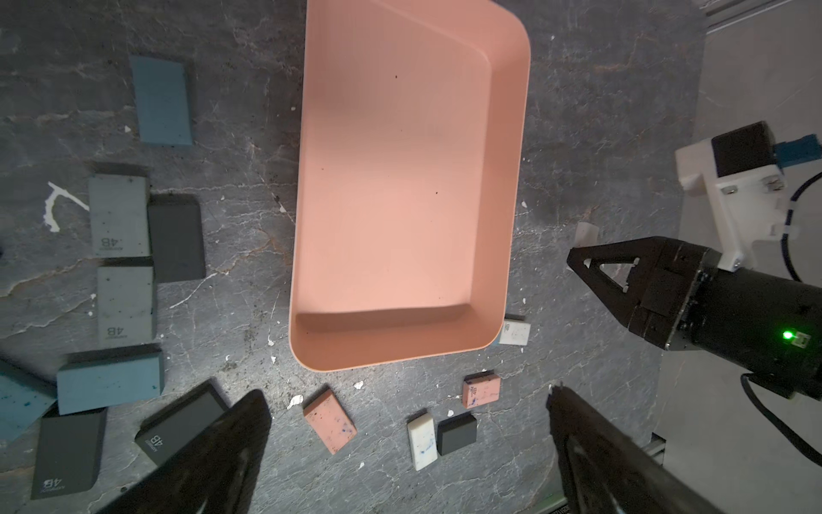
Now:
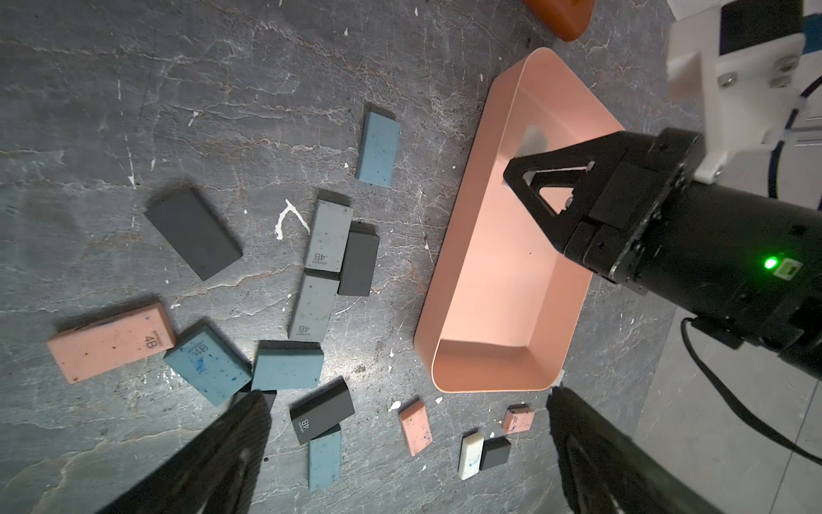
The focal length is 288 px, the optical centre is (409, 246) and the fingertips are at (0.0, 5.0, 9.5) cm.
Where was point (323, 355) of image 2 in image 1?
[162, 358]
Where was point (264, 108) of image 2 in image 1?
out of view
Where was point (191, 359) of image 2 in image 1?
out of view
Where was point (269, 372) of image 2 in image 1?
[79, 389]
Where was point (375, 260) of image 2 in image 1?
[203, 235]
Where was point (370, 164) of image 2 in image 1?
[151, 120]
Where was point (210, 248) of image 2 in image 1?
out of view
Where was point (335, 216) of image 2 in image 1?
[116, 190]
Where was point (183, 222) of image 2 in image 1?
out of view
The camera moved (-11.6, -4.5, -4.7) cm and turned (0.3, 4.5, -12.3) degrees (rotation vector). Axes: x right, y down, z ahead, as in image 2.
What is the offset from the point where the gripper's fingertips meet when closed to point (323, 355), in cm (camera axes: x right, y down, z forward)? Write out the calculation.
In image 1: (162, 358)
Lens distortion: small
With the camera's turn undone = (162, 358) rotated by (-0.3, -4.5, 12.3) degrees = (99, 306)
Parallax in x = 99 − 323 = -224 px
Pixels from centre = 99 − 409 = -310 px
Depth = (focal length × move right − pixels from centre × move ahead) / parallax = (288 × (-11.6) − (-310) × (-4.7)) / (-224) = (-3340.8 − 1457) / (-224) = -4797.8 / (-224) = 21.4 cm
Right of the camera ≈ -6.4 cm
Down from the camera ≈ 7.6 cm
From the fingertips = (right, down, depth) − fingertips = (-6.4, 7.6, 21.4) − (0.0, 5.0, 9.5) = (-6.4, 2.6, 11.9) cm
Between the fingers? no
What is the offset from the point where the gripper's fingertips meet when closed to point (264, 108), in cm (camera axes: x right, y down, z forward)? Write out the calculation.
In image 1: out of view, so can't triangulate
Estimated depth ≈ 17.2 cm
Right of the camera ≈ -8.7 cm
Down from the camera ≈ -7.7 cm
From the fingertips = (right, down, depth) − fingertips = (-8.7, -7.7, 17.2) − (0.0, 5.0, 9.5) = (-8.7, -12.7, 7.7) cm
Between the fingers? no
